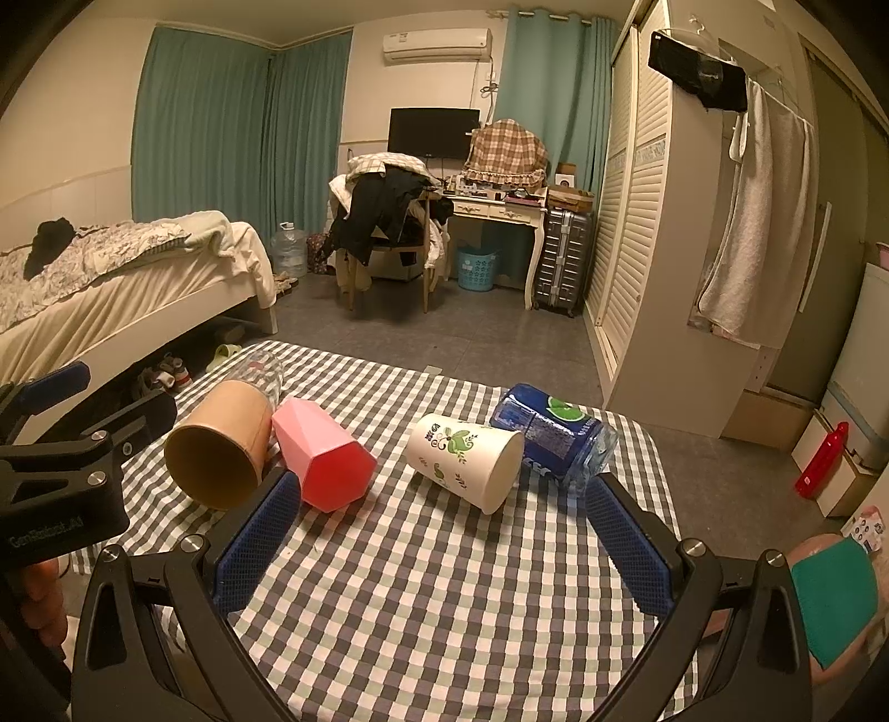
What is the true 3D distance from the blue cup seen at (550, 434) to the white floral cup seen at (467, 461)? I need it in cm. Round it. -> 8 centimetres.
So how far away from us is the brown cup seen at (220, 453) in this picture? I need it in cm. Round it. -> 26 centimetres.
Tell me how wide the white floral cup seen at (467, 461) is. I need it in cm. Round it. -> 6 centimetres.
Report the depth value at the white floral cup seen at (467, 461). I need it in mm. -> 246 millimetres.
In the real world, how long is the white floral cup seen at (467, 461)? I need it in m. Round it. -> 0.09 metres.
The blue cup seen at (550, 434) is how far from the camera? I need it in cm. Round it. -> 28 centimetres.
